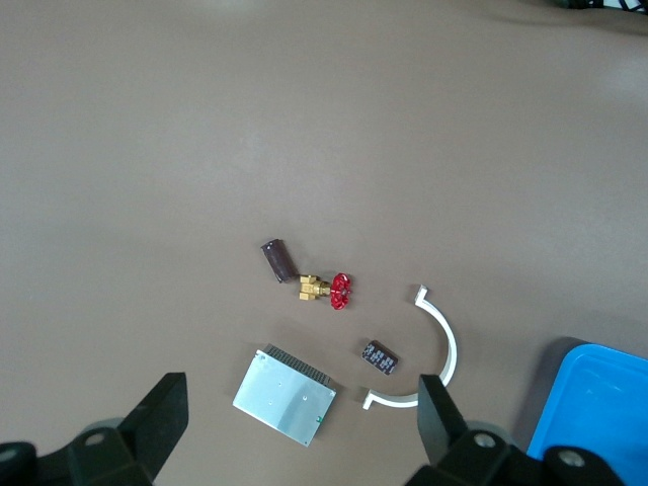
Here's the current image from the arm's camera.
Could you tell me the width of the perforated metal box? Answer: 0.128 metres
